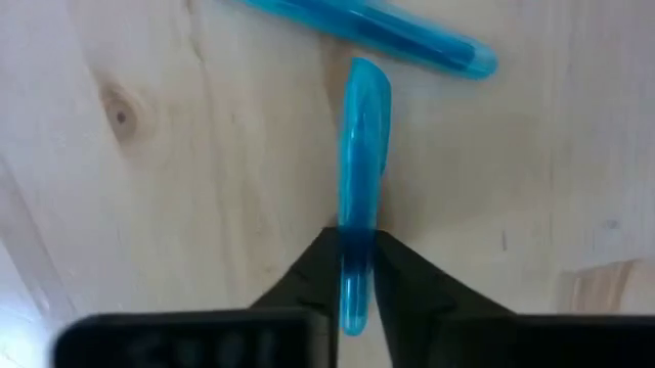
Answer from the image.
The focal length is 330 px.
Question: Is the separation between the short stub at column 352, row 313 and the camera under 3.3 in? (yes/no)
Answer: no

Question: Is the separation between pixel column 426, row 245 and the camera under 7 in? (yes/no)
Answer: yes

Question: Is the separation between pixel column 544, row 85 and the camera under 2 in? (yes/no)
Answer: no

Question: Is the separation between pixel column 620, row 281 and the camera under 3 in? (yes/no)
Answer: no

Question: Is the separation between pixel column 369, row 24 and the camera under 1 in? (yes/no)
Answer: no

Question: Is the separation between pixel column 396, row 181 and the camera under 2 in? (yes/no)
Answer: no

